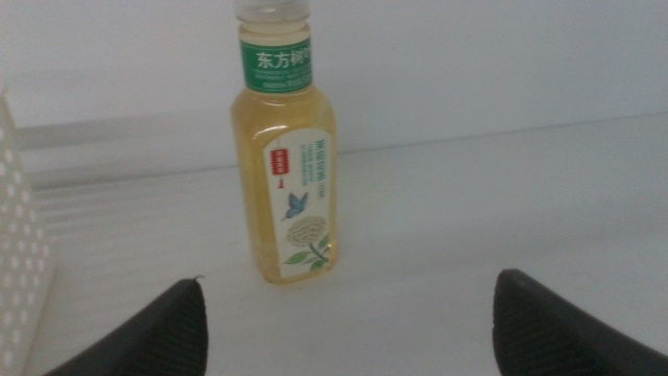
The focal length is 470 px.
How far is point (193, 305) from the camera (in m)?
0.11
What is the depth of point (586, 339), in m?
0.08
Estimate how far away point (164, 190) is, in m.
0.45
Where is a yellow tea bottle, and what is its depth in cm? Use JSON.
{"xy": [284, 120], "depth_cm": 27.4}
